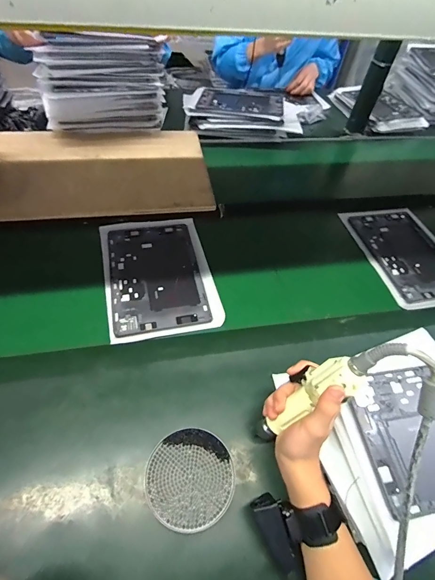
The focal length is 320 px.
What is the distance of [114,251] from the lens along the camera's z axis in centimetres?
62.6

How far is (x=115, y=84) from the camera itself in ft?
2.58

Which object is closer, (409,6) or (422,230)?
(409,6)

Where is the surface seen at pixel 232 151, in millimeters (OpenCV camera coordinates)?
(43, -384, 880)

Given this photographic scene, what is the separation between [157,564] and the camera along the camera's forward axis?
364mm

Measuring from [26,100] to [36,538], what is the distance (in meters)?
1.16

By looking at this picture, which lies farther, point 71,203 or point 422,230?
point 422,230

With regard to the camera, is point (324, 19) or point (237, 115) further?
point (237, 115)

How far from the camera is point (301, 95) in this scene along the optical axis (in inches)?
45.85

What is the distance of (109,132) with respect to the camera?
84.6 cm

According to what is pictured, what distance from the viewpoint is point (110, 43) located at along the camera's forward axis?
0.74 meters

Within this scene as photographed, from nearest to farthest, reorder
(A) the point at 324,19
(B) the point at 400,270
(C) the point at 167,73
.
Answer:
(A) the point at 324,19 < (B) the point at 400,270 < (C) the point at 167,73

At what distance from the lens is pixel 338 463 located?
1.345 ft

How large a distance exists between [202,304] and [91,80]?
25.03 inches

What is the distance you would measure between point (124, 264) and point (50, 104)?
1.568 feet

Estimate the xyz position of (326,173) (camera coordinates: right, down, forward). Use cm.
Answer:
(37.8, -40.4, 109.2)

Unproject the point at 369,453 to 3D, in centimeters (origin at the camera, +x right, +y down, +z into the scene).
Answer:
(19.1, 20.6, 39.8)

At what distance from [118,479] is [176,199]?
54.2 centimetres

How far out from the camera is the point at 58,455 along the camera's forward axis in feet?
1.37

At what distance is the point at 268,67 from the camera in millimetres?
1247

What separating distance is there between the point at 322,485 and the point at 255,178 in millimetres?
966

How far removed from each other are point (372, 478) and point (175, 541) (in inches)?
9.76

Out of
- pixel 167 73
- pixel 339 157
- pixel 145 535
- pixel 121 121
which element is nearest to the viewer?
pixel 145 535
